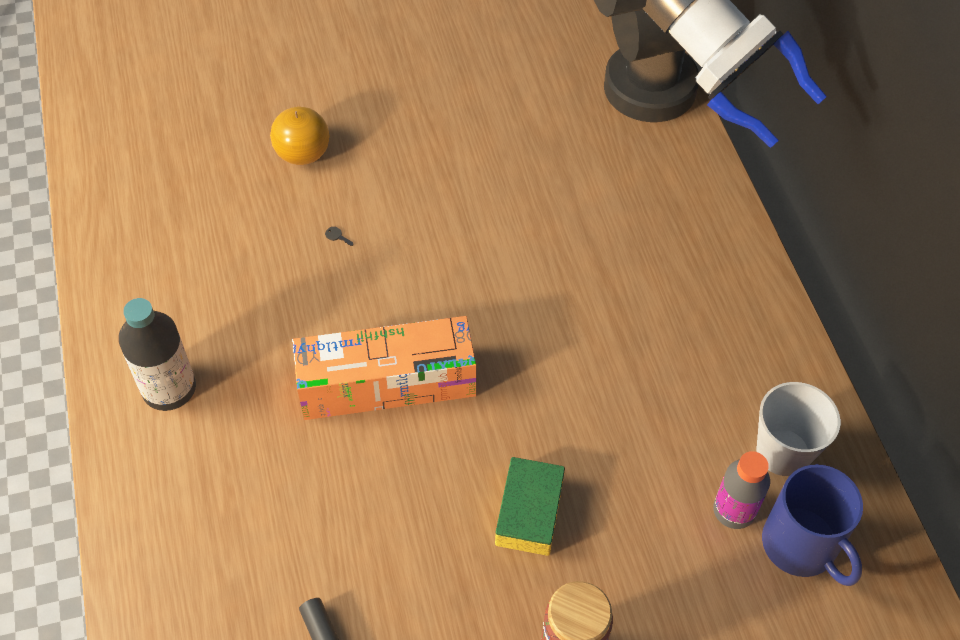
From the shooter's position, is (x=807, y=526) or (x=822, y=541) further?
(x=807, y=526)

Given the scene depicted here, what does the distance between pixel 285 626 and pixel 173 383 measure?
304mm

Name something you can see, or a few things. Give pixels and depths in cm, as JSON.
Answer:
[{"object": "bottle", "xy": [742, 491], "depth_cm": 127.1}]

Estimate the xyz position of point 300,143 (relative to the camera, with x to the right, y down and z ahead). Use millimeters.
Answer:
(-231, -227, 1568)

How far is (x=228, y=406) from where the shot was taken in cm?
141.7

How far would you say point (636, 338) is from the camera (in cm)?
147.4

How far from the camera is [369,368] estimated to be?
136.4 cm

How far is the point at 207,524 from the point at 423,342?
0.311m

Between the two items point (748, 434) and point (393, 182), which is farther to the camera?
point (393, 182)

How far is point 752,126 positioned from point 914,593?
20.67 inches

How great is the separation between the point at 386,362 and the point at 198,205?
389 mm

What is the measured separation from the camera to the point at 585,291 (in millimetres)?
1512

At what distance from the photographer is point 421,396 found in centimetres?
140.6

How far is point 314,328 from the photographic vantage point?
1.478 meters

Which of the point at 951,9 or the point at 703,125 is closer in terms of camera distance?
the point at 951,9

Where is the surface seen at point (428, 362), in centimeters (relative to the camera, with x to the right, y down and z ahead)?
(-5.8, 4.8, 136.9)

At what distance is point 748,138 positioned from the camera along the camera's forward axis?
171.6 centimetres

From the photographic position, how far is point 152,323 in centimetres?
130.8
